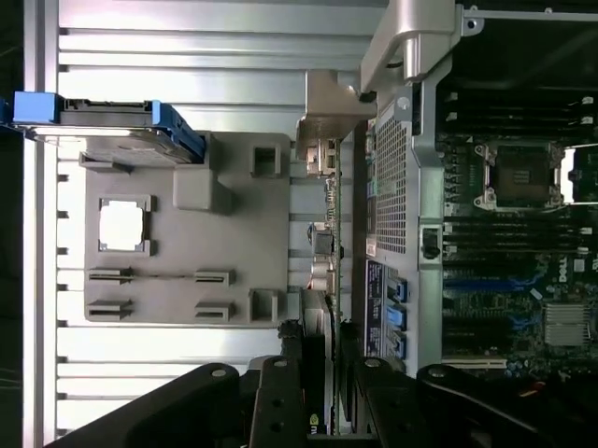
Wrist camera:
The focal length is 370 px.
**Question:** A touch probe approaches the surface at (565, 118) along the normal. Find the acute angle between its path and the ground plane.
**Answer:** 82°

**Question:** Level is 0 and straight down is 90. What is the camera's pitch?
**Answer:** 89°

